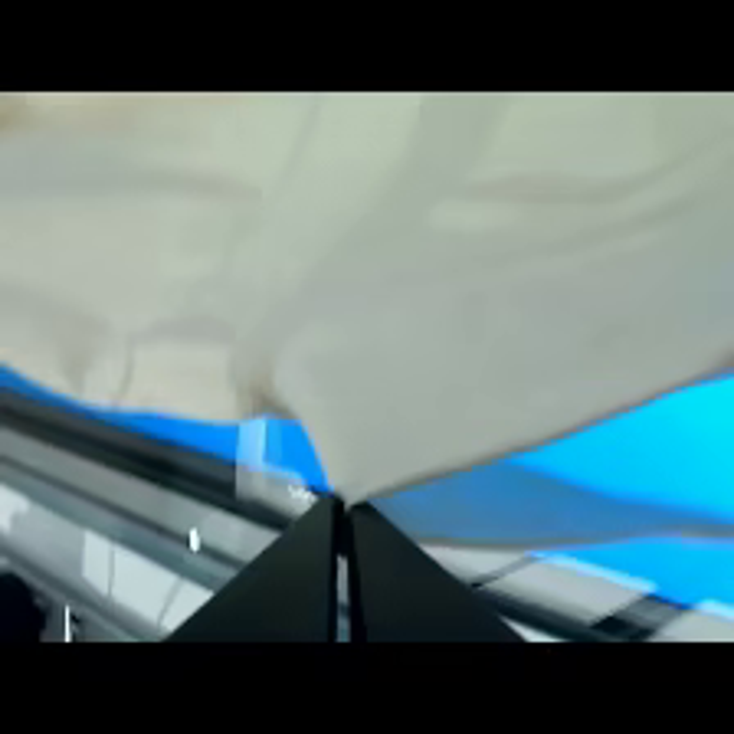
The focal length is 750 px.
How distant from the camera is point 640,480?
0.31m

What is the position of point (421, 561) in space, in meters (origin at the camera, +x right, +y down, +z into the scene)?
(0.017, 0.026, 0.128)

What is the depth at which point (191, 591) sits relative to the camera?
515mm

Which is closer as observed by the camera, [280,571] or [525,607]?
[280,571]

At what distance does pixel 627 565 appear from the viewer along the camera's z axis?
0.32m

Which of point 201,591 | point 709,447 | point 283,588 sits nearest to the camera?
point 283,588

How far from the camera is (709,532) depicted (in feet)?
0.97

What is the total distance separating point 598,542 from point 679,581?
0.115ft

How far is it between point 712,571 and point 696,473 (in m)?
0.04

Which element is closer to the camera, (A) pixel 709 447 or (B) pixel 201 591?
(A) pixel 709 447

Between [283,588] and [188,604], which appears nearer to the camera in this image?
[283,588]

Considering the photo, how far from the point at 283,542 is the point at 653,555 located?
0.23 metres

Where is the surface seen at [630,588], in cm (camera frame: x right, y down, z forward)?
(13.1, 7.6, 31.7)

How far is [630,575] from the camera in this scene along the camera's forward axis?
1.039ft

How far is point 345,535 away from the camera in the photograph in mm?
145

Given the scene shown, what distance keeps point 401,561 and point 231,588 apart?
30 mm

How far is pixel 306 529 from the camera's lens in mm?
143

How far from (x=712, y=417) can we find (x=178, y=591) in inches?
14.42

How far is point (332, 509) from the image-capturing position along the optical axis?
0.15m

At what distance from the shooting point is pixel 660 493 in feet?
1.01

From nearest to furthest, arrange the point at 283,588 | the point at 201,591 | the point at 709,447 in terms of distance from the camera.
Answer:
1. the point at 283,588
2. the point at 709,447
3. the point at 201,591

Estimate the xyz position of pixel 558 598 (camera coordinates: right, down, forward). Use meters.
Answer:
(0.107, 0.085, 0.339)

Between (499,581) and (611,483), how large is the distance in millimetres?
74
